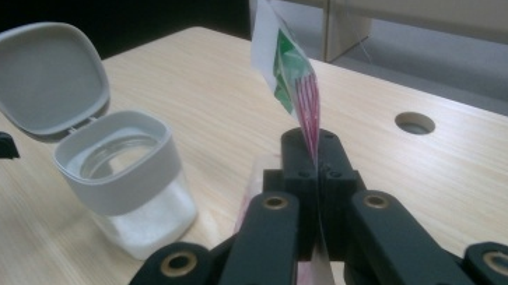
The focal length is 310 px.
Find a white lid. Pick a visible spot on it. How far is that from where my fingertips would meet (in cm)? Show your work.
Where the fingertips would meet: pixel (301, 149), depth ≈ 11.2 cm
White lid: pixel (44, 80), depth ≈ 22.2 cm
Forward = object depth − fingertip depth = 22.2 − 11.2 = 11.0 cm
Right of the fingertips ≈ -18.1 cm
Down from the fingertips ≈ -4.4 cm
Straight-line distance = √(forward² + right² + down²) = √(11.0² + (-18.1)² + (-4.4)²) = 21.6 cm
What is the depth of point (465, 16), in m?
1.440
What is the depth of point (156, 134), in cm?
24.9
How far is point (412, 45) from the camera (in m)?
2.222
